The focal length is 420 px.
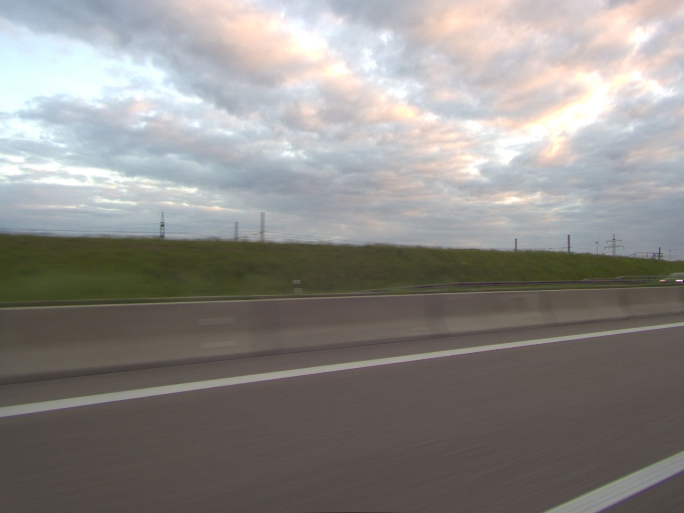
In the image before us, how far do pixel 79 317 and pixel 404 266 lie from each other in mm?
32658

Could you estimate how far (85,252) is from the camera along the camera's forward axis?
26.6 meters

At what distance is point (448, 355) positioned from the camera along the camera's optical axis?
22.7ft

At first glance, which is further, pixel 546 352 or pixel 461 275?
pixel 461 275

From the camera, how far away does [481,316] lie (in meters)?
8.99

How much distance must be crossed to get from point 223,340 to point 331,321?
1841mm

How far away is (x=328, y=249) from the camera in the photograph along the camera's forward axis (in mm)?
35856

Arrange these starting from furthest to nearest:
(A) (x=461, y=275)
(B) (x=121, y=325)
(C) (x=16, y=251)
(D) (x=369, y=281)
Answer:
(A) (x=461, y=275)
(D) (x=369, y=281)
(C) (x=16, y=251)
(B) (x=121, y=325)

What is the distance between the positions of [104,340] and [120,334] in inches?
8.0

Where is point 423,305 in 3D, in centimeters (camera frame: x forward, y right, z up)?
(829, 161, -92)

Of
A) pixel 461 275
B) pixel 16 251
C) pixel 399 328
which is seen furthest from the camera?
pixel 461 275

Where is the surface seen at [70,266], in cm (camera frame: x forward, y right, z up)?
(2513, -1578, -54)

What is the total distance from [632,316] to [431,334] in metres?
7.41

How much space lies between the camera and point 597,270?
50.5 metres

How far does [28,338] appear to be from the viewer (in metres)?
5.27

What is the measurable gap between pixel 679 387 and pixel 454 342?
3527 millimetres

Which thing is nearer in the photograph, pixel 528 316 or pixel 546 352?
pixel 546 352

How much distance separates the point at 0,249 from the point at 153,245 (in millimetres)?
8015

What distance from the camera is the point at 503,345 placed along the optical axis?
7.90 meters

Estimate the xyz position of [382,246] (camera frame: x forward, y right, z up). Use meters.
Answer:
(39.37, 3.80, 0.94)

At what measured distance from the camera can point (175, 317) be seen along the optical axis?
610 cm

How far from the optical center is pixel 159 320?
6.00m

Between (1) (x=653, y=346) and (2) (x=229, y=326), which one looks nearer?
(2) (x=229, y=326)
